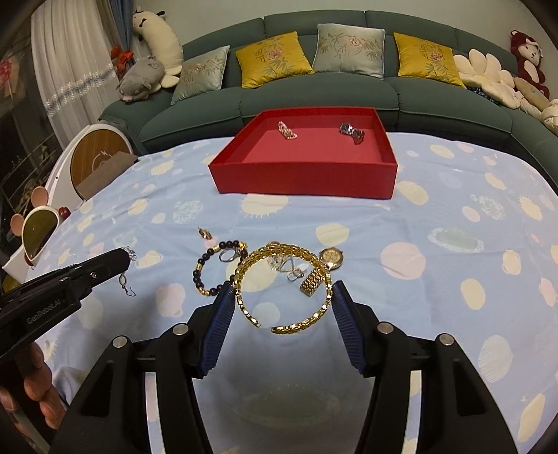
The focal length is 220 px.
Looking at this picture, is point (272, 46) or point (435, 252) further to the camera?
point (272, 46)

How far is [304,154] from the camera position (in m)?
0.361

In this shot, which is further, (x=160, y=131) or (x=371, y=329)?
(x=160, y=131)

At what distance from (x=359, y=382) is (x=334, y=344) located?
38mm

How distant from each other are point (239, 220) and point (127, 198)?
30.2 cm

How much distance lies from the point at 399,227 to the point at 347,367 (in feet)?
0.510

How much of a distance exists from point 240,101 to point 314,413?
1.104 meters

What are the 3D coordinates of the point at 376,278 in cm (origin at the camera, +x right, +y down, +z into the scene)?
(8.8, 4.7, 18.1)

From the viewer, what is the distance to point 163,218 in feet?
1.007

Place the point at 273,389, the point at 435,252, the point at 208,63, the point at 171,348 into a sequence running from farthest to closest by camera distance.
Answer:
the point at 208,63 → the point at 435,252 → the point at 273,389 → the point at 171,348

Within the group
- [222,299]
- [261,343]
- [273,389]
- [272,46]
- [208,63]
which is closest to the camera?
[222,299]

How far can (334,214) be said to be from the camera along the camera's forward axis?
0.247 m

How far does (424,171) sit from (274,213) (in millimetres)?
238

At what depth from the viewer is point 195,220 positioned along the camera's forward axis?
0.939 feet

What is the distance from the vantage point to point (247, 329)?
0.561 feet

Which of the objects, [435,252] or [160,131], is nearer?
[435,252]

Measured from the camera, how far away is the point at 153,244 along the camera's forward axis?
26.9 cm

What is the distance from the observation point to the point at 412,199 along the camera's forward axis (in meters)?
0.240

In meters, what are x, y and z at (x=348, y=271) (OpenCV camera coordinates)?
(0.064, 0.041, 0.193)

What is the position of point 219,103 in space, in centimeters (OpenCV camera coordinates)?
(-29.9, -61.4, 94.6)

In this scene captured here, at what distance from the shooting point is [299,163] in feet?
0.806

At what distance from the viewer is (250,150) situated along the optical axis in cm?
39.9

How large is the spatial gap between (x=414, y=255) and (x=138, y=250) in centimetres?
34.2
